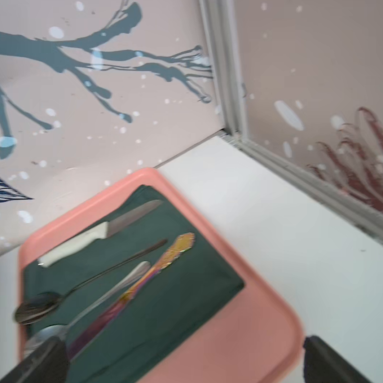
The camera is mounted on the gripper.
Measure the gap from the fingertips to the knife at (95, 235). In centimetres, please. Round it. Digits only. 32
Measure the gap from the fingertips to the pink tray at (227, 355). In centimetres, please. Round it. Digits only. 16
